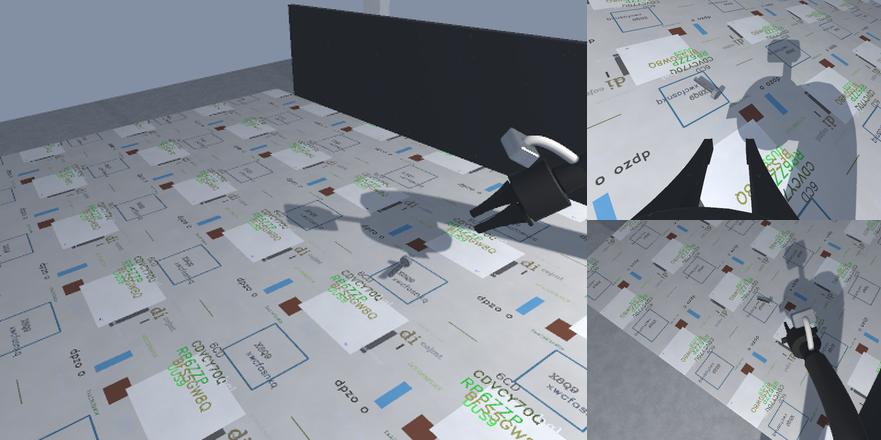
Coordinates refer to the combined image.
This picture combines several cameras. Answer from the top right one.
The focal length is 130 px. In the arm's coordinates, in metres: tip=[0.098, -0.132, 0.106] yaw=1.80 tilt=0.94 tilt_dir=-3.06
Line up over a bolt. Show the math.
Bolt: pixel (714, 92)
Spot straight below the gripper: (723, 159)
Offset right in the picture ~ -0.021 m
Offset up in the picture ~ 0.102 m
Picture right, in the arm's axes = (cos(yaw), sin(yaw)) = (cos(1.80), sin(1.80)) = (-0.227, 0.974)
Picture up, in the arm's axes = (-sin(yaw), cos(yaw)) = (-0.974, -0.227)
Move = offset right * picture right + offset up * picture up = -0.021 * (-0.227, 0.974) + 0.102 * (-0.974, -0.227) = (-0.095, -0.044) m
Target = tip + move = (0.098, -0.132) + (-0.095, -0.044) = (0.003, -0.176) m
Length of the move = sqrt((-0.095)**2 + (-0.044)**2) = 0.105 m
Lined up before moving (within 0.02 m)? 0.105 >= 0.02, so no
